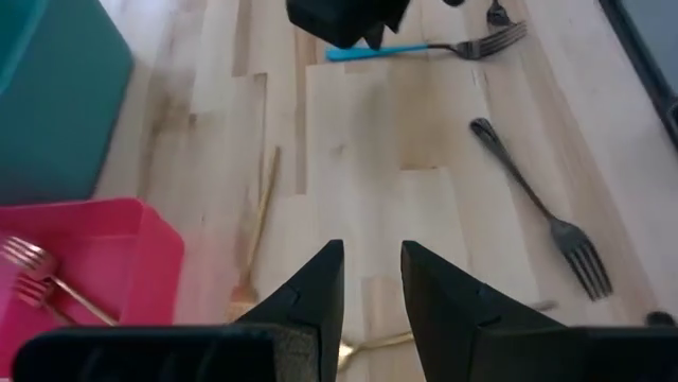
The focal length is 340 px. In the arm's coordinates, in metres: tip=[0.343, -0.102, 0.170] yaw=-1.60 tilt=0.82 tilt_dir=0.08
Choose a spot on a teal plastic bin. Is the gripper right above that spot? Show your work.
Teal plastic bin: at (65, 49)
Spot straight below the gripper: (383, 320)
Gap right in the picture: about -0.277 m
Gap up in the picture: about 0.226 m
Picture right, in the arm's axes = (cos(yaw), sin(yaw)) = (cos(-1.60), sin(-1.60)) = (-0.029, -1.000)
Picture up, in the arm's axes = (-sin(yaw), cos(yaw)) = (1.000, -0.029)
Move = gap right * picture right + gap up * picture up = -0.277 * (-0.029, -1.000) + 0.226 * (1.000, -0.029) = (0.234, 0.270) m
Goal = tip + move = (0.343, -0.102) + (0.234, 0.270) = (0.577, 0.168) m
Distance to move = sqrt(0.234^2 + 0.270^2) = 0.357 m
Lined up (within 0.02 m)? 0.357 >= 0.02, so no
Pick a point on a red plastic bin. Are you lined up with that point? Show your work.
Red plastic bin: at (117, 247)
Spot straight below the gripper: (383, 320)
Gap right in the picture: about -0.247 m
Gap up in the picture: about 0.067 m
Picture right, in the arm's axes = (cos(yaw), sin(yaw)) = (cos(-1.60), sin(-1.60)) = (-0.029, -1.000)
Picture up, in the arm's axes = (-sin(yaw), cos(yaw)) = (1.000, -0.029)
Move = gap right * picture right + gap up * picture up = -0.247 * (-0.029, -1.000) + 0.067 * (1.000, -0.029) = (0.074, 0.245) m
Goal = tip + move = (0.343, -0.102) + (0.074, 0.245) = (0.417, 0.143) m
Distance to move = sqrt(0.074^2 + 0.245^2) = 0.256 m
Lined up (within 0.02 m)? 0.256 >= 0.02, so no
